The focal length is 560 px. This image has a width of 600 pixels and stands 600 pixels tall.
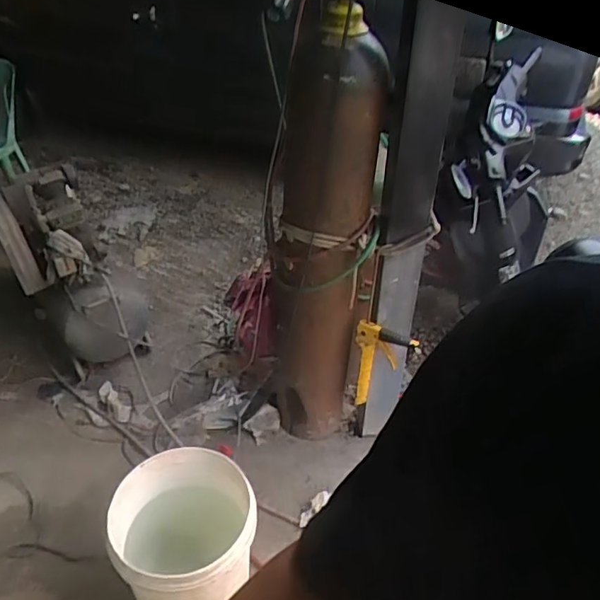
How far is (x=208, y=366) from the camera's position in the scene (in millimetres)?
2102

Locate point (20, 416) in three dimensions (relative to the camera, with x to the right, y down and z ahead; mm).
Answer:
(-948, 395, 1890)

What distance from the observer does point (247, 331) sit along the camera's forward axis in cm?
176.3

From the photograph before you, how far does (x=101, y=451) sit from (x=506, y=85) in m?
1.691

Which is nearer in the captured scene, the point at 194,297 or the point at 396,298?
the point at 396,298

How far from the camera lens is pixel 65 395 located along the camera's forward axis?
1.976 meters

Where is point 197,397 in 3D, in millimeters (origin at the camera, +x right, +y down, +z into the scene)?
(-368, 350, 2004)

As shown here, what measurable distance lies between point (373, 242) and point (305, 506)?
79.0 centimetres

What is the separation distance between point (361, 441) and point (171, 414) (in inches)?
25.89

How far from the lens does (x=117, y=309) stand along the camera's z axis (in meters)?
1.869

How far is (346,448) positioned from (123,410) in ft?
2.529

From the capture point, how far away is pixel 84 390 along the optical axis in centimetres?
200.3

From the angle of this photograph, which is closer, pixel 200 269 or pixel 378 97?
pixel 378 97

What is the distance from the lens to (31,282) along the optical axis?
1.851 meters

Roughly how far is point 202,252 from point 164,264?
20.3 cm

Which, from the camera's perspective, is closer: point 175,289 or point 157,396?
point 157,396

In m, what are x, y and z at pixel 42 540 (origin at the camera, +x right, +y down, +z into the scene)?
(-0.707, 0.659, 1.524)

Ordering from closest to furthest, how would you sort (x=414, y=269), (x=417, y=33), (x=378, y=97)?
(x=417, y=33), (x=378, y=97), (x=414, y=269)

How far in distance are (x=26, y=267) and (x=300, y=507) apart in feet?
3.813

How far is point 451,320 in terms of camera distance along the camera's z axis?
2.525 m

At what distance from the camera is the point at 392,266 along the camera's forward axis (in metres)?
1.428

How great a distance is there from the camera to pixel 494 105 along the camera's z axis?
5.385ft

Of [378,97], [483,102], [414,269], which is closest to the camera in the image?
[378,97]
